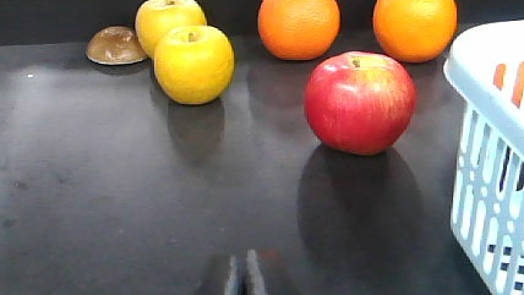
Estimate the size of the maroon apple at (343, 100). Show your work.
Real span ≈ 8.9 cm
Edges: (305, 97), (414, 108)
Span in the image = sqrt((414 - 305)^2 + (108 - 97)^2) = 110 px
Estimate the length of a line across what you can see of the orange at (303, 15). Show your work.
Real span ≈ 9.0 cm
Edges: (258, 15), (339, 15)
Span in the image = 339 - 258 = 81 px
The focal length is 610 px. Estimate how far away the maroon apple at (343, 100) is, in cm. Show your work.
Distance = focal length * real span / span in the image = 610 * 8.9 / 110 = 49.4 cm
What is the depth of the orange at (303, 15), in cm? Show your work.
Distance = focal length * real span / span in the image = 610 * 9.0 / 81 = 67.8 cm
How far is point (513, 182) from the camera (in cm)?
33.2
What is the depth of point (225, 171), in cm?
52.8
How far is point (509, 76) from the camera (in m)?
0.402
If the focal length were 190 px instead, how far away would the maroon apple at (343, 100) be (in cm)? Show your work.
Distance = focal length * real span / span in the image = 190 * 8.9 / 110 = 15.4 cm
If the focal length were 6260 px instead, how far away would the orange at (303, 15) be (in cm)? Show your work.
Distance = focal length * real span / span in the image = 6260 * 9.0 / 81 = 695.6 cm
